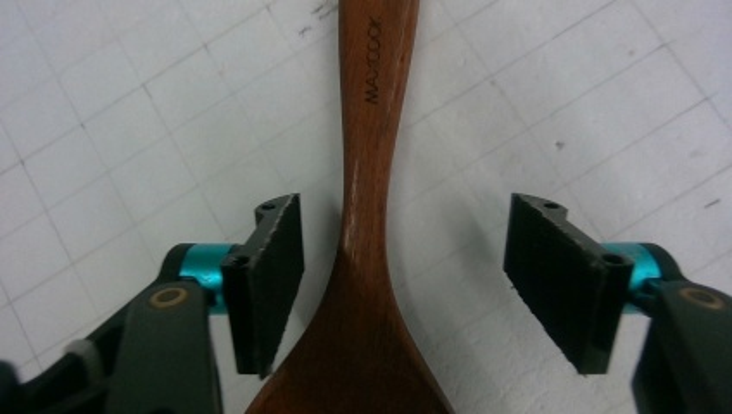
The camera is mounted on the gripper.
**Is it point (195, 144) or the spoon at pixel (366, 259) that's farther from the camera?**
Point (195, 144)

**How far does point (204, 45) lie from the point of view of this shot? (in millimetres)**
About 122 millimetres

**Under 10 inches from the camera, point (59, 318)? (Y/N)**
Y

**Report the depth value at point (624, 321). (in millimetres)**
About 102 millimetres

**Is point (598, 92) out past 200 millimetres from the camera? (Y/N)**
N

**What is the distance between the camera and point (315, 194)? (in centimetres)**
About 11.5 centimetres

